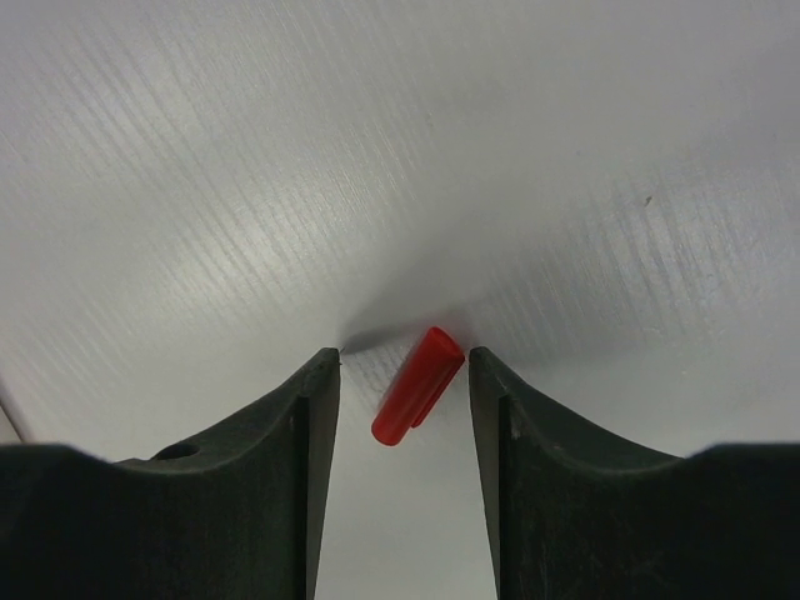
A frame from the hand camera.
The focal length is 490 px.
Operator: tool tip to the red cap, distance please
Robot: 1.1 cm
